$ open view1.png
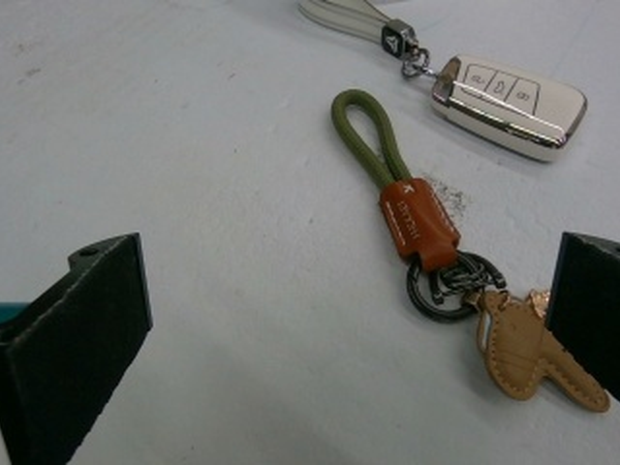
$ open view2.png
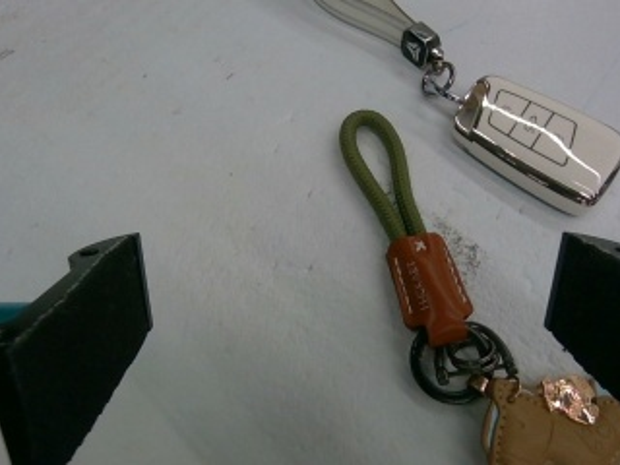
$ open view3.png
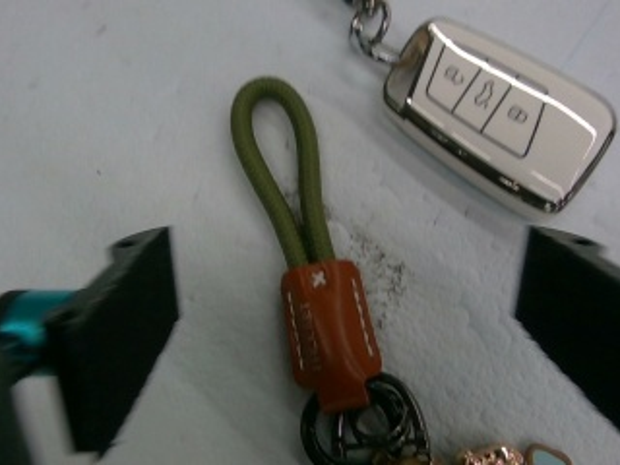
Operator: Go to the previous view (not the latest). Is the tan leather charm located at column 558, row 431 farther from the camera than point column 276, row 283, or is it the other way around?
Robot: point column 276, row 283
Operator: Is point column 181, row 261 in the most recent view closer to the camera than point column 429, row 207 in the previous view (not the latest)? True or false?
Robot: true
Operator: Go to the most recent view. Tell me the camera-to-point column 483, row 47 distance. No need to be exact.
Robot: 13 centimeters
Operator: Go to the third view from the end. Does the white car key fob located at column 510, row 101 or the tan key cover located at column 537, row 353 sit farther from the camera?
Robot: the white car key fob
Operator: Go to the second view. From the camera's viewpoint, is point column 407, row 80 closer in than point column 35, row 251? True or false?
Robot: false
